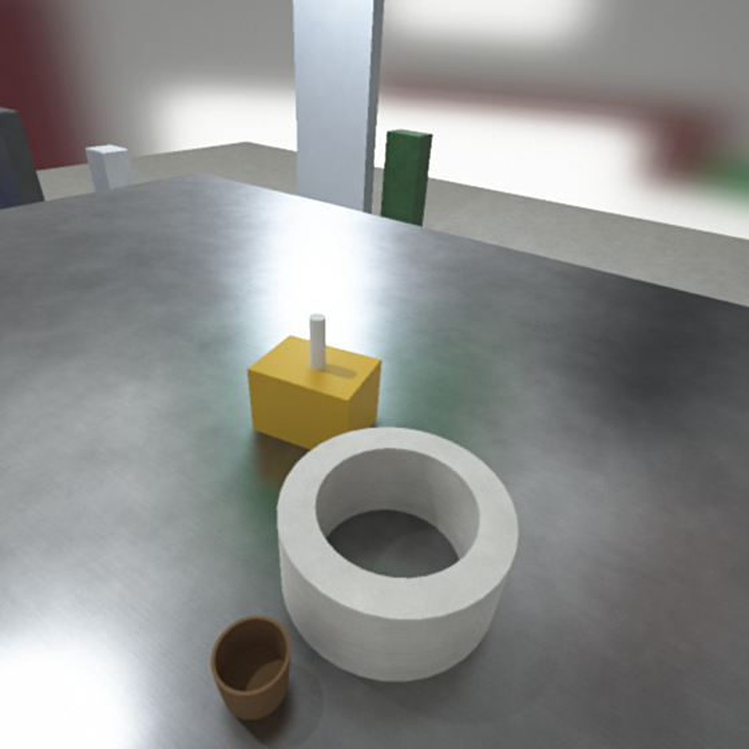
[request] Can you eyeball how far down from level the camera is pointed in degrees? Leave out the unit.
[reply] 34
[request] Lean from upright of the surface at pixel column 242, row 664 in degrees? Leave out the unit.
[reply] 89
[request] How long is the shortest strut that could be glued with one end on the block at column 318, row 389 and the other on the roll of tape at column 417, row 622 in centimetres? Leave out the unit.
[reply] 2.5
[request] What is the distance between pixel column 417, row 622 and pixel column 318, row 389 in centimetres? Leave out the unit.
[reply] 14.8
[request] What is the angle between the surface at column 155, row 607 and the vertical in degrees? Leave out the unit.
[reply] 90
